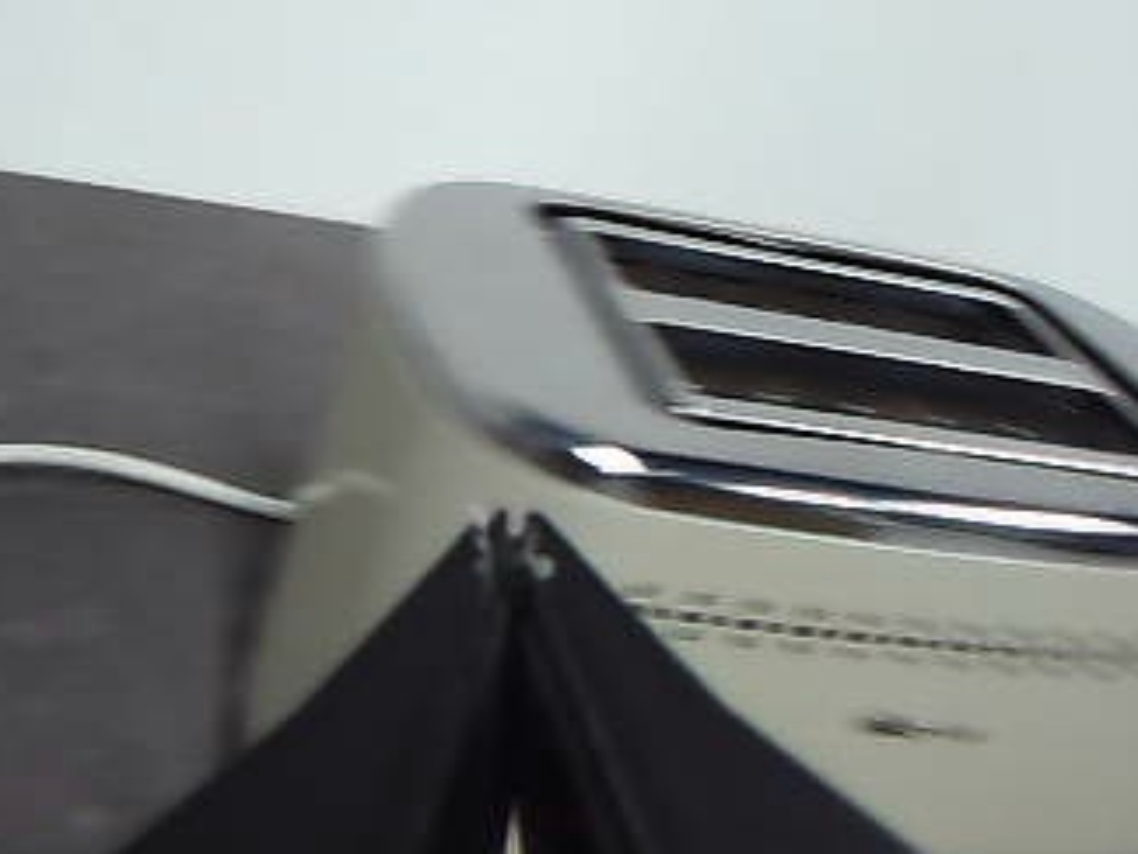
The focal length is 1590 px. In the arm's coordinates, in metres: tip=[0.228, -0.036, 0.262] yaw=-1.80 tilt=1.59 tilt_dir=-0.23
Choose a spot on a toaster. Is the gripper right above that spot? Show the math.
Toaster: pixel (835, 526)
Going straight down, the gripper lands: below the image
Error right in the image ≈ 0.091 m
Error up in the image ≈ 0.173 m
Image right, in the arm's axes = (cos(yaw), sin(yaw)) = (cos(-1.80), sin(-1.80)) = (-0.227, -0.974)
Image up, in the arm's axes = (-sin(yaw), cos(yaw)) = (0.974, -0.227)
Move = error right × image right + error up × image up = 0.091 × (-0.227, -0.974) + 0.173 × (0.974, -0.227) = (0.148, -0.128) m
Goal = tip + move = (0.228, -0.036) + (0.148, -0.128) = (0.376, -0.164) m
Length of the move = √(0.148² + (-0.128)²) = 0.196 m
Lined up (within 0.02 m)? 0.196 ≥ 0.02, so no
